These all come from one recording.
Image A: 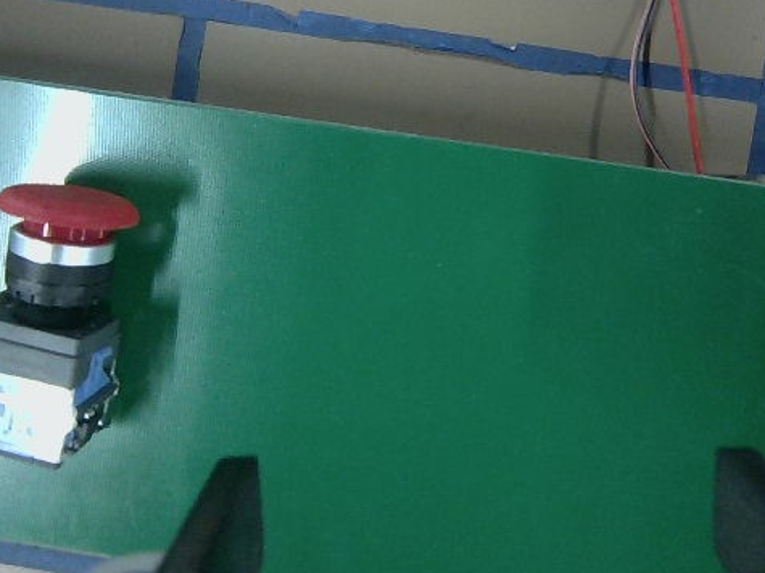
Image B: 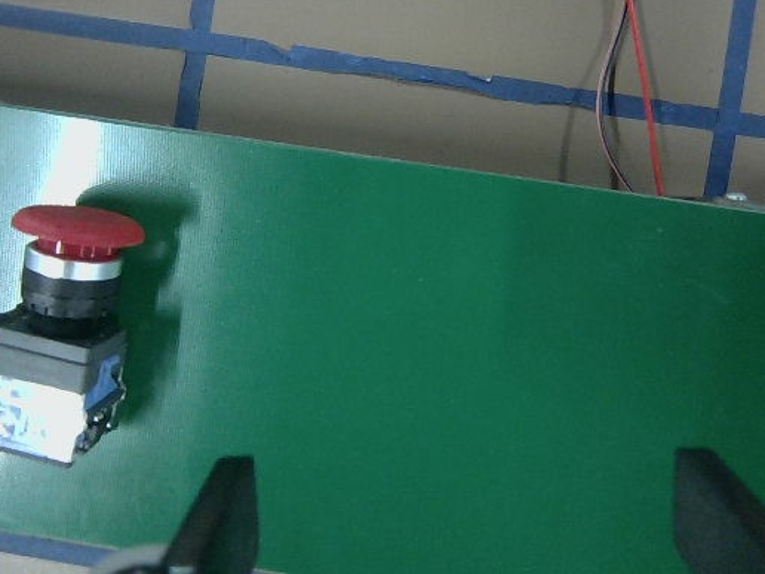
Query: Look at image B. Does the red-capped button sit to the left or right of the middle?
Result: left
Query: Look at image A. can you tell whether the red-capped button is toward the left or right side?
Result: left
